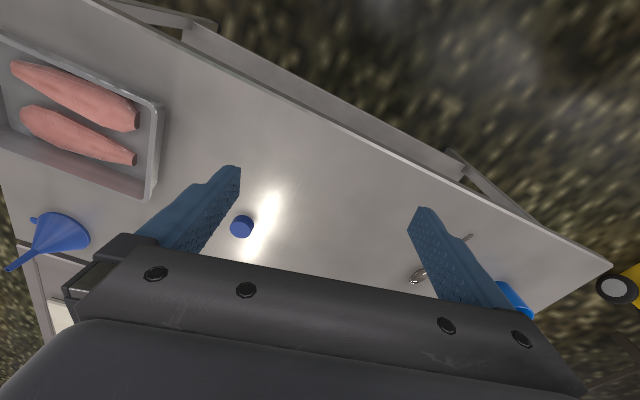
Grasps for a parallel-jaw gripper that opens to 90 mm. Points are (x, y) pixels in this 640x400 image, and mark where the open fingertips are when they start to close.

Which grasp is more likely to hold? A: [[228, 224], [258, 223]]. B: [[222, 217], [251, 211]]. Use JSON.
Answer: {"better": "A", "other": "slips"}

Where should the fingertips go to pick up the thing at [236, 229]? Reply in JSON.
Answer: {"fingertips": [[228, 217], [256, 230]]}

